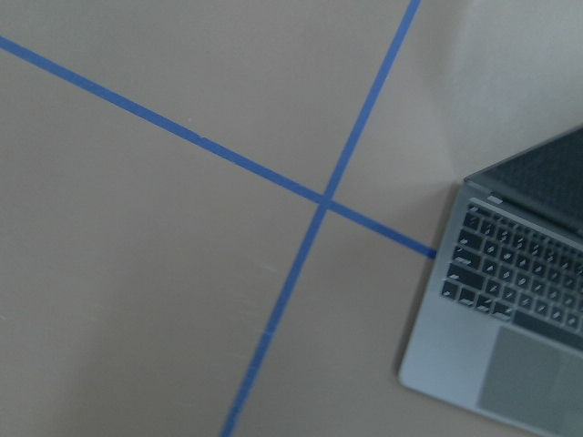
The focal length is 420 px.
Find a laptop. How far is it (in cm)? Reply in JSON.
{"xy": [495, 348], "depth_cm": 42.3}
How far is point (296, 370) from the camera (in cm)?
39.8
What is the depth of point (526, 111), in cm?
46.0
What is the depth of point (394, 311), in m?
0.417
